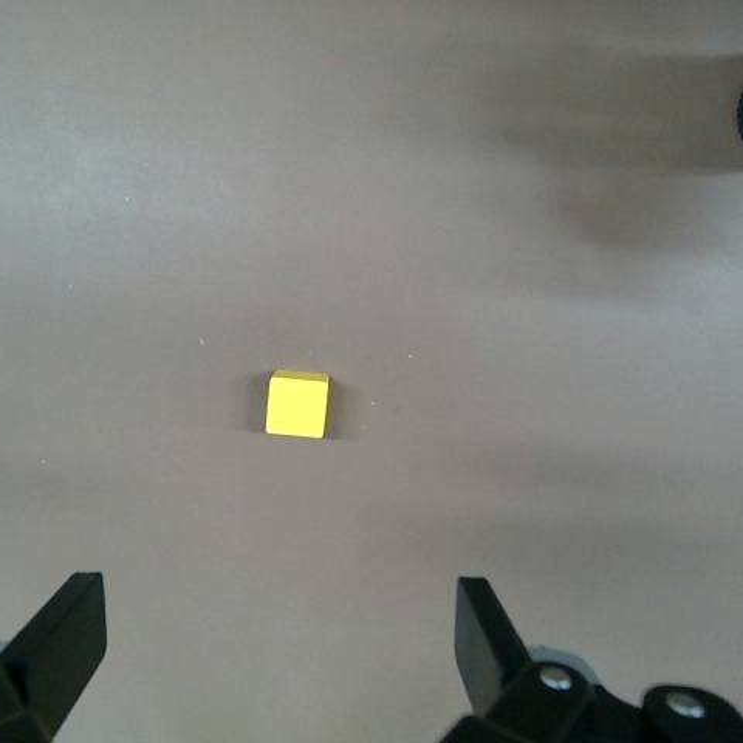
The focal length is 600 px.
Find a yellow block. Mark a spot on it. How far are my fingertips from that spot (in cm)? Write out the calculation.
Where the fingertips would meet: pixel (286, 592), depth ≈ 16.4 cm
Yellow block: pixel (297, 404), depth ≈ 50.7 cm
Forward = object depth − fingertip depth = 50.7 − 16.4 = 34.3 cm
Right of the fingertips ≈ -1.3 cm
Down from the fingertips ≈ -3.4 cm
Distance = √(forward² + right² + down²) = √(34.3² + (-1.3)² + (-3.4)²) = 34.5 cm
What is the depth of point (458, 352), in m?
0.55
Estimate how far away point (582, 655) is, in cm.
58.7
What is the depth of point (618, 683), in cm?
59.0
